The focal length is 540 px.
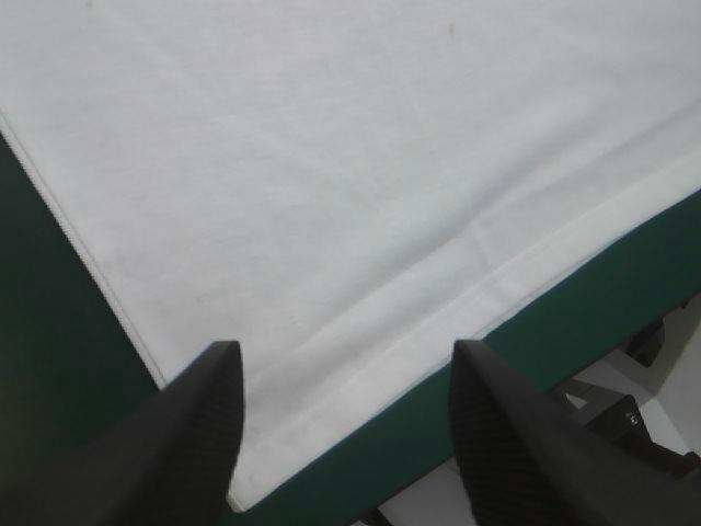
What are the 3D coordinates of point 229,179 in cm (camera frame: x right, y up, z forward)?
(-5.1, 2.5, 23.5)

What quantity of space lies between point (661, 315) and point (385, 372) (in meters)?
0.170

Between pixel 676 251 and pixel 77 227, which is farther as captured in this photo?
pixel 676 251

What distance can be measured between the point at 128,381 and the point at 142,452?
0.538 ft

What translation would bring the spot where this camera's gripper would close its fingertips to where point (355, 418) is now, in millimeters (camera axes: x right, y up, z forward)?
(3, -53, 132)

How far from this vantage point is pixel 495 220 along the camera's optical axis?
276 mm

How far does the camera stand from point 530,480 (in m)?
0.076

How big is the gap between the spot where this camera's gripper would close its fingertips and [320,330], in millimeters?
130

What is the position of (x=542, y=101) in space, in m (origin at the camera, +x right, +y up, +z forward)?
(0.102, 0.070, 0.284)

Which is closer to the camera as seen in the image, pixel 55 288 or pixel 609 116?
pixel 55 288

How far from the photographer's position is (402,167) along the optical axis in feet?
0.854

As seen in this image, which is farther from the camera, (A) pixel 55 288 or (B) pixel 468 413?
(A) pixel 55 288

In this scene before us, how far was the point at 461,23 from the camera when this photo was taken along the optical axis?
0.885ft

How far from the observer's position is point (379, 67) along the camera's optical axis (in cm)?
25.7

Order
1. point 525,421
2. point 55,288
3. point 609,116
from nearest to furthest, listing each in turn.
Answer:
point 525,421
point 55,288
point 609,116

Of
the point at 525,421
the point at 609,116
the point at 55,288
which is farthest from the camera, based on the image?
the point at 609,116

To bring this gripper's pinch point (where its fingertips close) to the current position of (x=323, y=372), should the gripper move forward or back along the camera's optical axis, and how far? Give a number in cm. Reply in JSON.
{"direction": "forward", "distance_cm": 12.9}

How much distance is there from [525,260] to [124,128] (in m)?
0.200

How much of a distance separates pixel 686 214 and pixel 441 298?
0.530ft

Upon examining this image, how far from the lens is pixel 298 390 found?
9.61 inches

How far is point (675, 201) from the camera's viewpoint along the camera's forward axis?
309 mm

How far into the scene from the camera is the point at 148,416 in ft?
0.277

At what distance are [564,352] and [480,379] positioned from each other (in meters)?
0.218

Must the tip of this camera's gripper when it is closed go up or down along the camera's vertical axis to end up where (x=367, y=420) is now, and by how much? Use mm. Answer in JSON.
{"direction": "down", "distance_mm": 55}

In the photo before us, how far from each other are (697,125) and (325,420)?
267 mm

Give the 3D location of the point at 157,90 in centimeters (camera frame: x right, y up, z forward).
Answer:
(-7.8, 6.1, 22.6)

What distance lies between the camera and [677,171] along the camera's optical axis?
0.310 meters
